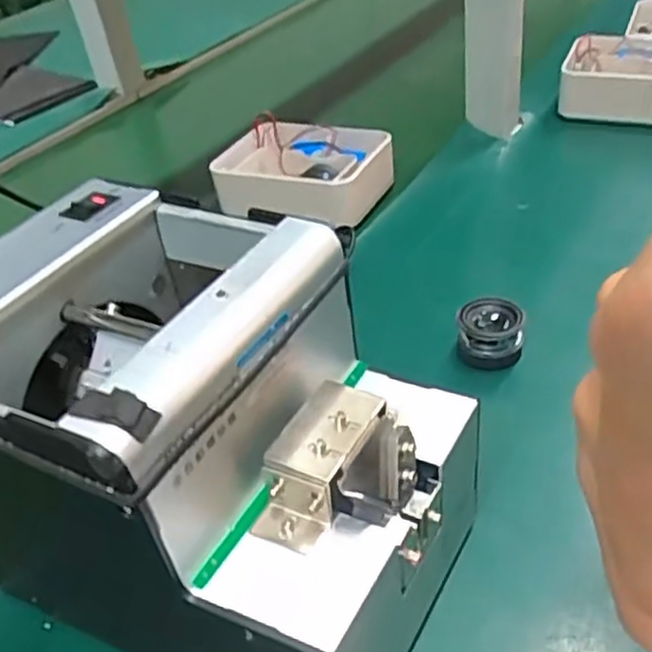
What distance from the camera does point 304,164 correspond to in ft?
1.979

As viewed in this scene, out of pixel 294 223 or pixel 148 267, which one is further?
pixel 148 267

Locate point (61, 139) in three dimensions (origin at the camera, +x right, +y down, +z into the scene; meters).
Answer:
(-0.264, -0.183, 0.798)

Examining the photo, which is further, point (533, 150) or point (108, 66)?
point (108, 66)

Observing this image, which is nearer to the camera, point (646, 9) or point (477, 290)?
point (477, 290)

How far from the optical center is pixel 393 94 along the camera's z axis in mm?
1020

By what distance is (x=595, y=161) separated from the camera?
62.4 centimetres

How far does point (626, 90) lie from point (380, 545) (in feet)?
1.744

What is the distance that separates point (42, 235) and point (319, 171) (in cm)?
31.9

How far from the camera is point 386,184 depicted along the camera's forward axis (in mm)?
627

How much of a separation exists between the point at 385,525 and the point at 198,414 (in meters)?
0.079

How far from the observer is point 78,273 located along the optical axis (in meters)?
0.286

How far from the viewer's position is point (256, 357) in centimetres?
24.5

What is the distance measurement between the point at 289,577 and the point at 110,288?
13.8 cm

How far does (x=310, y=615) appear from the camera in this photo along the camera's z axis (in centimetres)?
22.2

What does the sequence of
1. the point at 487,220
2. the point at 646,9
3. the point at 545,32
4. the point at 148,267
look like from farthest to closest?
the point at 545,32 > the point at 646,9 > the point at 487,220 > the point at 148,267

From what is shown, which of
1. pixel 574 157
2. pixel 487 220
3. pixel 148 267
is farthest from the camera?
pixel 574 157

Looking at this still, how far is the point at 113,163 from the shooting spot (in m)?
0.842

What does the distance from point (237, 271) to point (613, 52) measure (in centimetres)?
55.4

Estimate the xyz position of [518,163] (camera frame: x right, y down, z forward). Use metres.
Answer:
(0.161, -0.132, 0.620)

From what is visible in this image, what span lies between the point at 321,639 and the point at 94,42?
78.0 cm

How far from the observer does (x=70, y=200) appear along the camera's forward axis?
1.014 feet

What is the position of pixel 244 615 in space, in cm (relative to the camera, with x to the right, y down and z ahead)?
(-2.6, 9.3, 22.5)
